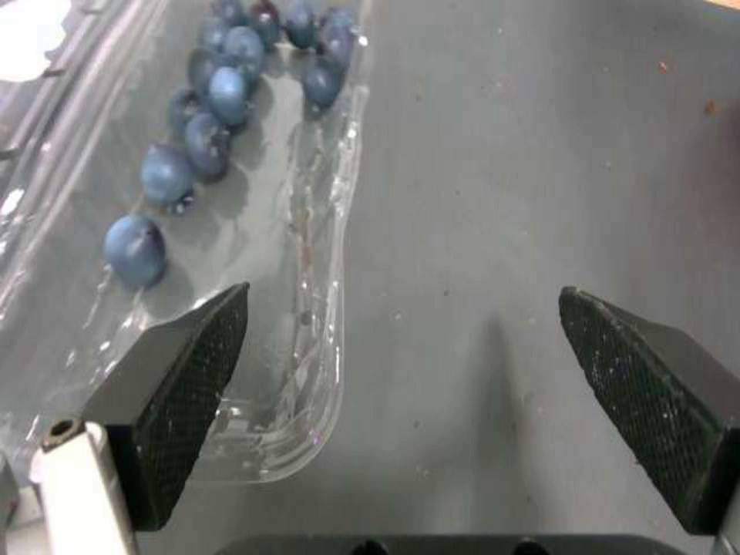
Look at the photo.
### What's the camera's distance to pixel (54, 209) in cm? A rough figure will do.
16

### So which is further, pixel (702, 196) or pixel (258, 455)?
pixel (702, 196)

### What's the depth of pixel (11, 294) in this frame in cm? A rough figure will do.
14

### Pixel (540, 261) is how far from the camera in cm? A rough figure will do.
17

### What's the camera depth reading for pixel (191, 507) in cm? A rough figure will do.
11

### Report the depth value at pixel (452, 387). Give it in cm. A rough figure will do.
14

